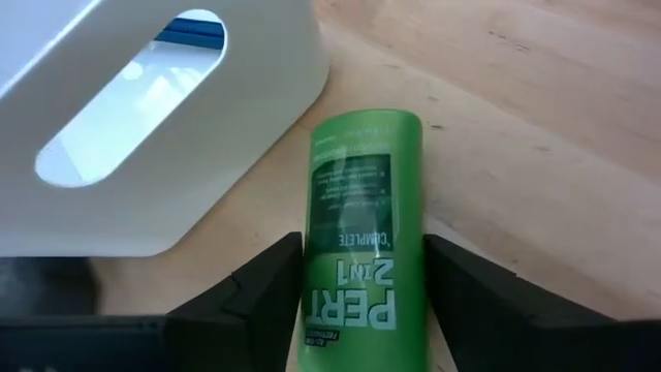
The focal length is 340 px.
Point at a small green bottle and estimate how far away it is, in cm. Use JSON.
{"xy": [362, 197], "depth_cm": 9.6}
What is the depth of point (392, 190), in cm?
9.6
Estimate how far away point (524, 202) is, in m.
0.111
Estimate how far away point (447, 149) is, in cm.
12.3
